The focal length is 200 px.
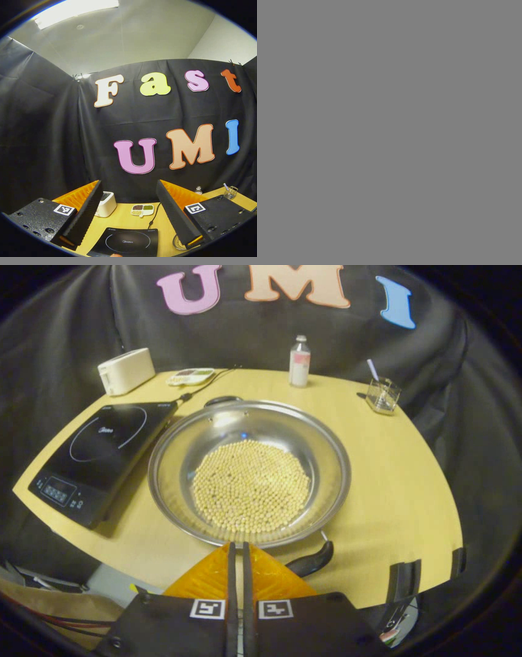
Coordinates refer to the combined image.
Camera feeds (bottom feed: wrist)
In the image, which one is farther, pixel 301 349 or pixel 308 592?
pixel 301 349

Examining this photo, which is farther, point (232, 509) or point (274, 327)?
point (274, 327)

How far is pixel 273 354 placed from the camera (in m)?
0.67

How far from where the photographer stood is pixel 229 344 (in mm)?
648

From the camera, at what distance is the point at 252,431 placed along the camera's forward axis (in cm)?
38.3

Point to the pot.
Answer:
[249, 472]

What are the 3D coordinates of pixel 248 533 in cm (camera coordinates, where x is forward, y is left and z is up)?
(24.6, 1.5, -10.9)

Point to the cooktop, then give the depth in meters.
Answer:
(102, 452), 0.270 meters

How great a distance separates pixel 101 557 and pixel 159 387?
2.114 ft

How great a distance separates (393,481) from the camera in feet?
1.05

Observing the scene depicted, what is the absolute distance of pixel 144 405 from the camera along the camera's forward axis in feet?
1.27

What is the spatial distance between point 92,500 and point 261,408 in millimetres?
336

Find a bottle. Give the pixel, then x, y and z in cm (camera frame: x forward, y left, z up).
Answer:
(299, 362), at (52.3, -12.5, 33.8)

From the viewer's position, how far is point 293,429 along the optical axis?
356 millimetres

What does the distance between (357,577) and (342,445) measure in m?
0.22

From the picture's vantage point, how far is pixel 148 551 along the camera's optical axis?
0.689ft

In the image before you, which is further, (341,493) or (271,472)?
(271,472)

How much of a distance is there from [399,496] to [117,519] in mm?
486

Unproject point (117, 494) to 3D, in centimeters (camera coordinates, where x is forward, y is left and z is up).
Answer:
(26.9, 24.4, -6.6)

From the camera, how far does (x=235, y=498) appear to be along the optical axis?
0.29m
